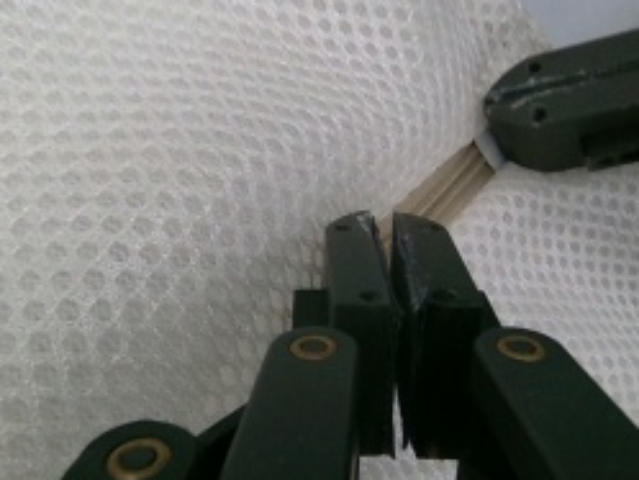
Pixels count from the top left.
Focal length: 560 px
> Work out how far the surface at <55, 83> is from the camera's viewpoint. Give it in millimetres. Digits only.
101
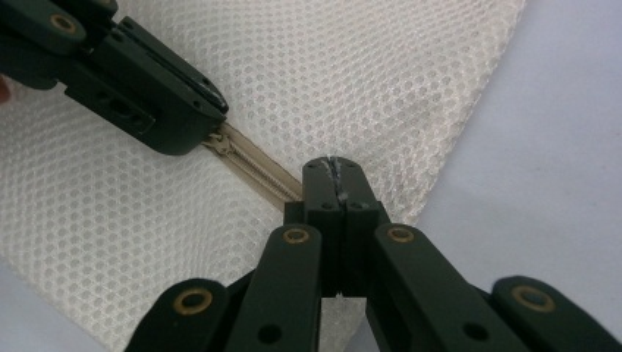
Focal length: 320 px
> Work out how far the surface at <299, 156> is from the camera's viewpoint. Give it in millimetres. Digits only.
103
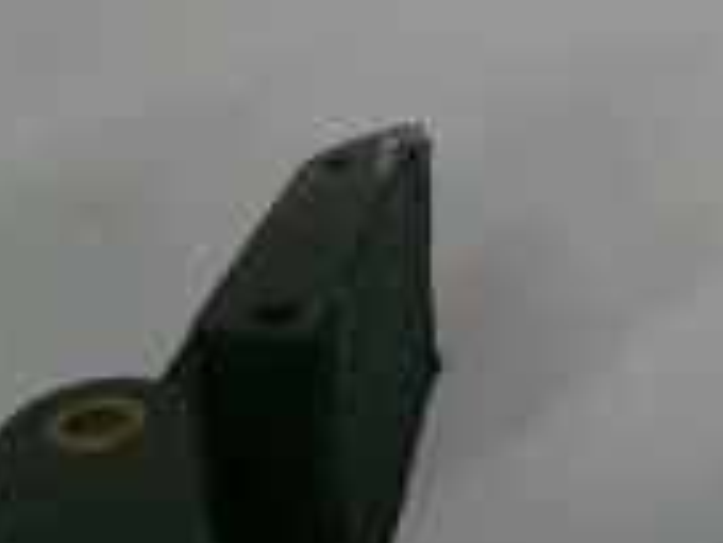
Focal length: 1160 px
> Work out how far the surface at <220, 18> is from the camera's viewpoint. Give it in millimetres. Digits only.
147
